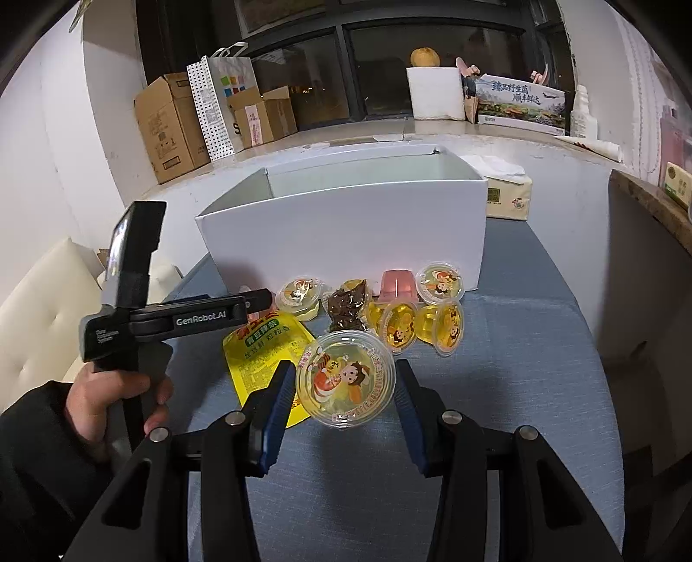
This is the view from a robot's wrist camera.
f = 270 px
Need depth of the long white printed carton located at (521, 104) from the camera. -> approximately 46.1 centimeters
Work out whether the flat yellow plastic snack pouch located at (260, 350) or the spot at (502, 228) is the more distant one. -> the spot at (502, 228)
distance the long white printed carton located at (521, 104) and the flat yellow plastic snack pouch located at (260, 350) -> approximately 85.9 centimeters
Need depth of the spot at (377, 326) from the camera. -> approximately 20.5 centimeters
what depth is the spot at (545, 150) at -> approximately 32.7 centimeters
